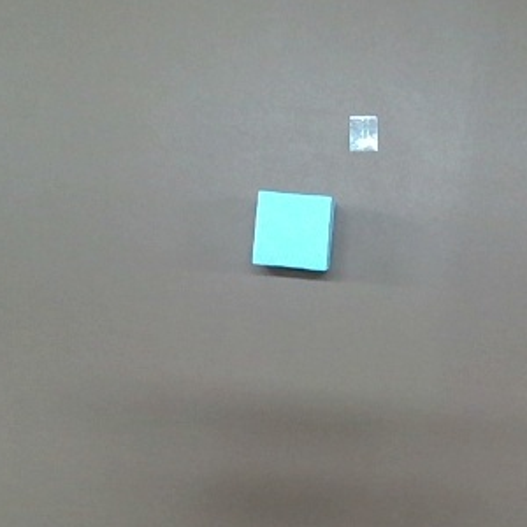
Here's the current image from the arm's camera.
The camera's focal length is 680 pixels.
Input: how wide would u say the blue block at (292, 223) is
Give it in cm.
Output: 6.3
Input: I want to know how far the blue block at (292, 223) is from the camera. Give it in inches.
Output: 21.8
